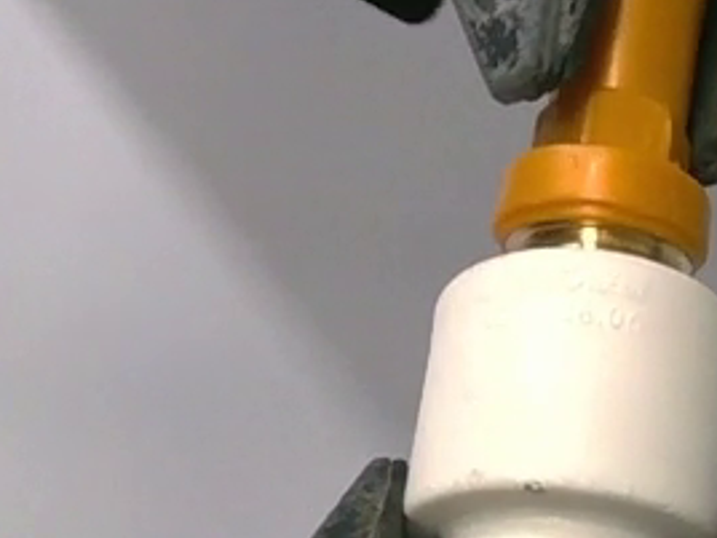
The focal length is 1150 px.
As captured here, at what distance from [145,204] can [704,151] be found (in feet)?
2.174

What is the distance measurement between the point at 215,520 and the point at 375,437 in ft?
0.376

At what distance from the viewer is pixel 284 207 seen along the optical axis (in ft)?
2.641

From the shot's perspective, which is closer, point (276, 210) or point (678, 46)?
point (678, 46)

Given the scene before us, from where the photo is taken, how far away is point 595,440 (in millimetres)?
112

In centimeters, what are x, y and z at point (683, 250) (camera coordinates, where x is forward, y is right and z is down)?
(13.2, 3.8, -0.2)

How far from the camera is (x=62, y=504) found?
735 millimetres

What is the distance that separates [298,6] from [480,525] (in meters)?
0.751

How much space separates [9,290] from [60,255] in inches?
1.43

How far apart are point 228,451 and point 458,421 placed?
655mm

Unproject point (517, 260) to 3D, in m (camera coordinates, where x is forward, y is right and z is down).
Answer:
(0.123, 0.017, -0.001)

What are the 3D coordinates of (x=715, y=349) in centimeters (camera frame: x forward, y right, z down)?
(12.0, 3.9, 0.9)

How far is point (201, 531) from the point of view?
0.747 meters

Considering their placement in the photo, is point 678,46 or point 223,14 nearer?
point 678,46

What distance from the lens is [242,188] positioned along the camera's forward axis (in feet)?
2.631

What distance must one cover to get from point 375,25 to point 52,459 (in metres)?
0.364

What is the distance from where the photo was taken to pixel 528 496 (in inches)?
4.43

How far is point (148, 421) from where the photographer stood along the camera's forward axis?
75.6cm

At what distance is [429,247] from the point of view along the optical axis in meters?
0.817

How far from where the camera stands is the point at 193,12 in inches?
32.39
